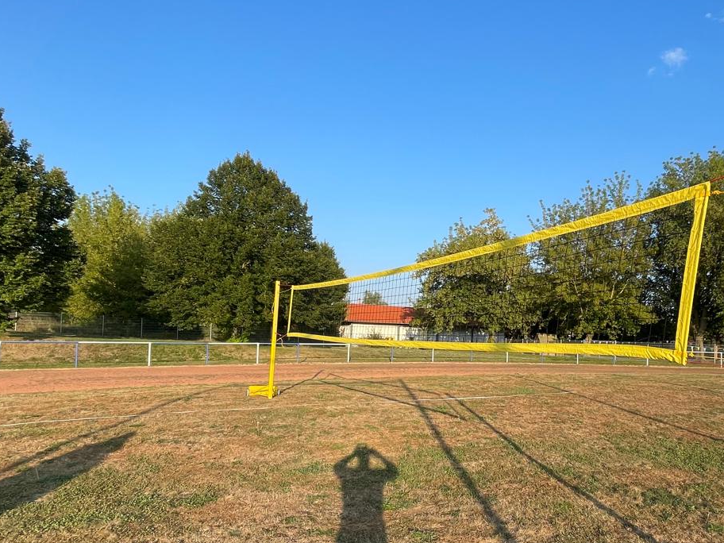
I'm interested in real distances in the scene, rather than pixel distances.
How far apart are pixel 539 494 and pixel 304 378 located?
575 inches

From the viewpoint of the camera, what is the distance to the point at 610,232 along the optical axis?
765cm

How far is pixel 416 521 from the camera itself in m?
4.93

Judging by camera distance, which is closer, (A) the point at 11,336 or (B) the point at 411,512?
(B) the point at 411,512

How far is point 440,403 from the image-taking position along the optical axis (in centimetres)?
1286

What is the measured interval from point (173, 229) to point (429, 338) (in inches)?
1167

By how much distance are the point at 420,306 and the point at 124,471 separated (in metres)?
7.28

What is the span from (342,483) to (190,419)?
5232mm

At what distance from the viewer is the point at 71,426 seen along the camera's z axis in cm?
988

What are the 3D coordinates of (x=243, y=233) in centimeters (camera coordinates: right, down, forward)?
(-845, -253, 4243)

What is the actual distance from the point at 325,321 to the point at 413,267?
34.5 metres

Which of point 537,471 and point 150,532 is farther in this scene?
point 537,471

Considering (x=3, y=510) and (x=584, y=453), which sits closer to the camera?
(x=3, y=510)

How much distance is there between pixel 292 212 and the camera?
45323 mm

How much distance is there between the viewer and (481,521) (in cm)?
485

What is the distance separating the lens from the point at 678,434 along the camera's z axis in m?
8.63

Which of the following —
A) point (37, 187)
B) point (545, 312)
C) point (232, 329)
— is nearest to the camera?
point (545, 312)

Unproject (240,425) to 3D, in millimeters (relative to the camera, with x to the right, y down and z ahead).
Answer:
(-2149, 2891, 9916)

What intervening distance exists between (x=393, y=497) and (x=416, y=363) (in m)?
24.3

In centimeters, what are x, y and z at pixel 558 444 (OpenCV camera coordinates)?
(330, 291, 808)

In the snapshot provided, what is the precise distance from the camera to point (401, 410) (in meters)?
11.7

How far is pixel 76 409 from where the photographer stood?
11940mm

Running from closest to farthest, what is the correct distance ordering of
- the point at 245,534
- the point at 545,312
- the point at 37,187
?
the point at 245,534 → the point at 545,312 → the point at 37,187
